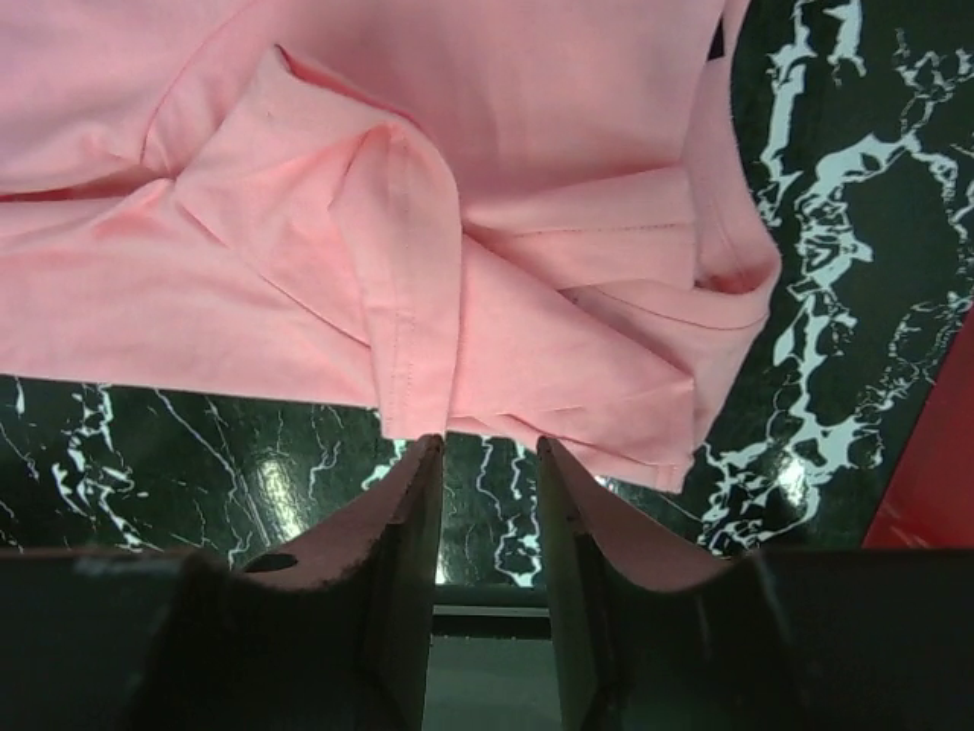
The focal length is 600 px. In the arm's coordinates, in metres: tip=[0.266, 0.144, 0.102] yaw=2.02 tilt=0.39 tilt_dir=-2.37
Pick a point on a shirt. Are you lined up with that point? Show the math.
Shirt: at (457, 198)
Going straight down, the gripper lands at: (514, 326)
Offset right in the picture ~ -0.017 m
Offset up in the picture ~ 0.048 m
Picture right, in the arm's axes = (cos(yaw), sin(yaw)) = (cos(2.02), sin(2.02)) = (-0.434, 0.901)
Picture up, in the arm's axes = (-sin(yaw), cos(yaw)) = (-0.901, -0.434)
Move = offset right * picture right + offset up * picture up = -0.017 * (-0.434, 0.901) + 0.048 * (-0.901, -0.434) = (-0.036, -0.036) m
Target = tip + move = (0.266, 0.144) + (-0.036, -0.036) = (0.230, 0.108) m
Length of the move = sqrt((-0.036)**2 + (-0.036)**2) = 0.051 m
Lined up (within 0.02 m)? 0.051 >= 0.02, so no
